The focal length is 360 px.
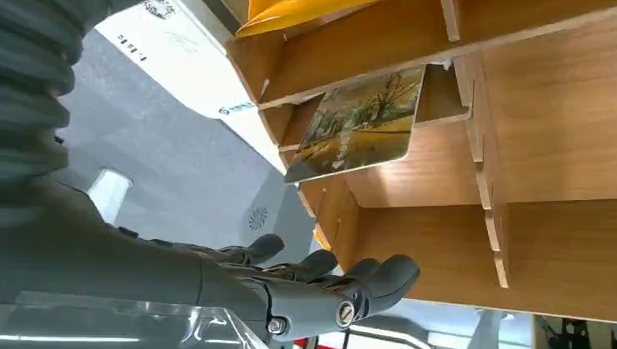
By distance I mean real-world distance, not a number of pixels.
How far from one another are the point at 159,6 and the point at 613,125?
9.52 inches

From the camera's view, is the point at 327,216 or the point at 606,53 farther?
the point at 327,216

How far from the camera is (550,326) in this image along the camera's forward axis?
62.43 inches

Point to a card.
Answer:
(363, 121)

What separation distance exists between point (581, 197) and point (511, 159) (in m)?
0.044

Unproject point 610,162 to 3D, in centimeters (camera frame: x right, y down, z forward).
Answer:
(14.7, -0.6, 17.4)

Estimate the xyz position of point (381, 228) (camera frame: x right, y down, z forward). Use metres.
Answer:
(0.051, 0.038, 0.253)

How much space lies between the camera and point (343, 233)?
0.808ft

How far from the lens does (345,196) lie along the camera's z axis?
10.03 inches

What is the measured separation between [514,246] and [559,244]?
2.1 cm

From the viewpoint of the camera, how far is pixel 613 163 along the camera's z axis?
0.174 m

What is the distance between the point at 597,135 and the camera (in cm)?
16.8

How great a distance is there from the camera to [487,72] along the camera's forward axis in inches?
6.56

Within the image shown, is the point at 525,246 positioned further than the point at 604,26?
Yes

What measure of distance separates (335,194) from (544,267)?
0.408 feet

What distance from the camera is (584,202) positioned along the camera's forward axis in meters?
0.193

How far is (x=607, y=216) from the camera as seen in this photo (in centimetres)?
18.3
